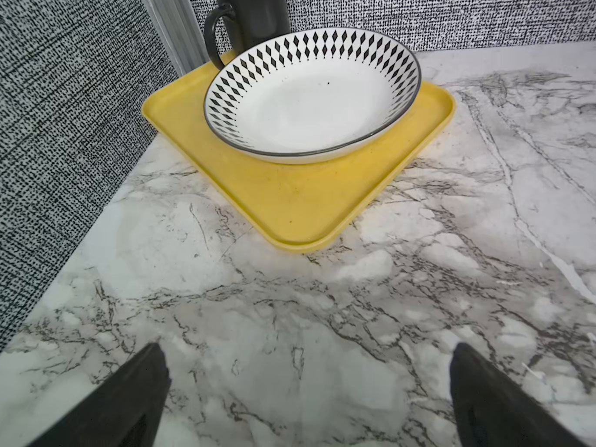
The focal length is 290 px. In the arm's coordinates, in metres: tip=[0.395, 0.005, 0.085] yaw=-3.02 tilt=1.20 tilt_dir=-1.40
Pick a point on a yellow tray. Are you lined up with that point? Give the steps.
Yellow tray: pixel (303, 205)
Spot straight below the gripper: (320, 398)
Error right in the picture: about -0.007 m
Error up in the picture: about 0.119 m
Picture right, in the arm's axes = (cos(yaw), sin(yaw)) = (cos(-3.02), sin(-3.02)) = (-0.993, -0.121)
Picture up, in the arm's axes = (-sin(yaw), cos(yaw)) = (0.121, -0.993)
Move = error right * picture right + error up * picture up = -0.007 * (-0.993, -0.121) + 0.119 * (0.121, -0.993) = (0.021, -0.117) m
Target = tip + move = (0.395, 0.005) + (0.021, -0.117) = (0.416, -0.112) m
Distance to move = sqrt(0.021^2 + (-0.117)^2) = 0.119 m
Lined up (within 0.02 m)? 0.119 >= 0.02, so no
